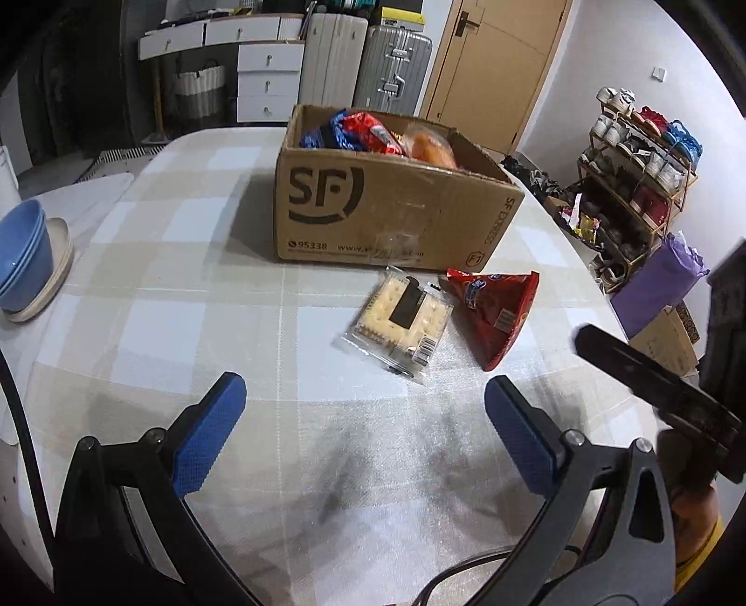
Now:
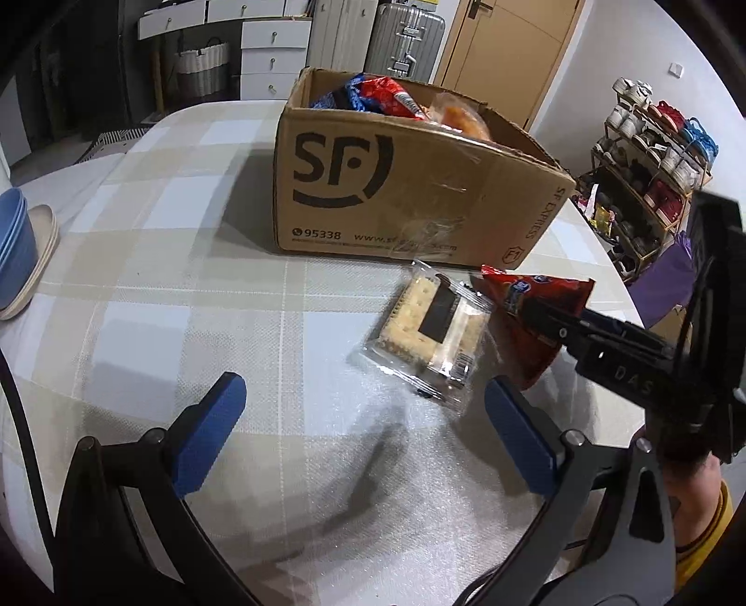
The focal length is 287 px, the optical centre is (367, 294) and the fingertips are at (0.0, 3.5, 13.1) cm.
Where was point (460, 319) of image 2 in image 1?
[425, 311]
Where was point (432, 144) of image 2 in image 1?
[394, 172]
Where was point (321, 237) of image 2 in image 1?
[311, 248]
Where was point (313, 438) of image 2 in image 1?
[304, 402]
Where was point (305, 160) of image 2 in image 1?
[297, 187]
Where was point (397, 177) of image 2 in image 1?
[368, 199]
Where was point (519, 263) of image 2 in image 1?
[483, 266]
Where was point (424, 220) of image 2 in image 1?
[393, 232]
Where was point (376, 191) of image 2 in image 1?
[353, 210]
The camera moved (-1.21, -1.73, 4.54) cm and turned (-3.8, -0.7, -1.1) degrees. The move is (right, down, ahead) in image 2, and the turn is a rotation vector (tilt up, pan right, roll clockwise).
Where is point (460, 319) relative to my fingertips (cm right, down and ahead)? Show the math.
Same point in image 1: (425, 311)
Lens distortion: too large to triangulate
Depth: about 19.3 cm
Right of the camera: about 6.5 cm
Down from the camera: about 1.8 cm
Offset = (right, down, depth) - fingertips = (6.5, 1.8, 19.3) - (0.0, 3.5, 13.1) = (6.5, -1.7, 6.2) cm
Would closing now pinch that exact spot? no
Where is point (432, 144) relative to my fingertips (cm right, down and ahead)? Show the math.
Same point in image 1: (394, 172)
Lens distortion: too large to triangulate
Depth: about 13.6 cm
Right of the camera: about 3.5 cm
Down from the camera: about -8.1 cm
Offset = (right, down, depth) - fingertips = (3.5, -8.1, 13.6) - (0.0, 3.5, 13.1) = (3.5, -11.6, 0.5) cm
Would closing now pinch that exact spot? no
